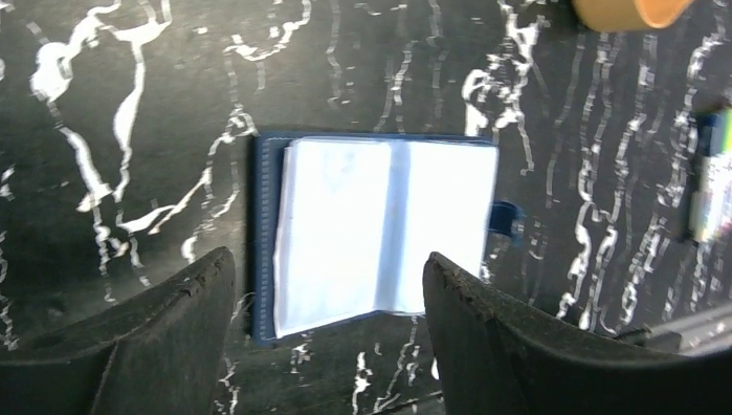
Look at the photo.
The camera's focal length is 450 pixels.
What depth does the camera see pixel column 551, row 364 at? ~6.5 cm
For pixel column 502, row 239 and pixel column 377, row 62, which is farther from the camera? pixel column 502, row 239
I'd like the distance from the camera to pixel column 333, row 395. ~26.2 cm
